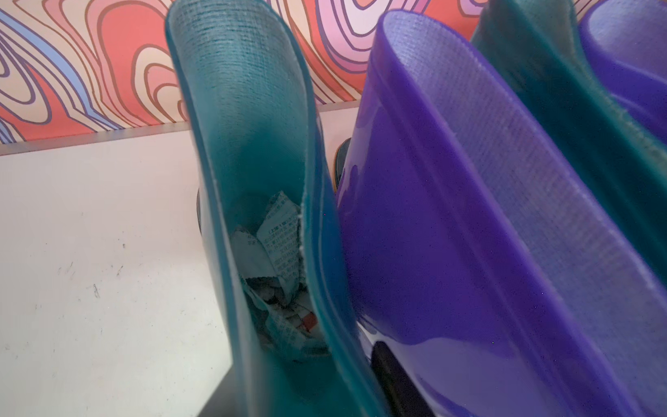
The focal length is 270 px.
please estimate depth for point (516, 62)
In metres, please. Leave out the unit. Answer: 0.134
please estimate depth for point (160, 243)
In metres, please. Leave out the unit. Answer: 0.326
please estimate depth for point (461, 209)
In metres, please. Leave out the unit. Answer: 0.091
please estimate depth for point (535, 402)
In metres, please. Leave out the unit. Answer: 0.089
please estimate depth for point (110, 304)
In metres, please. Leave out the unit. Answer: 0.290
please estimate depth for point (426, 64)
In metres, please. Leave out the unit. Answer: 0.113
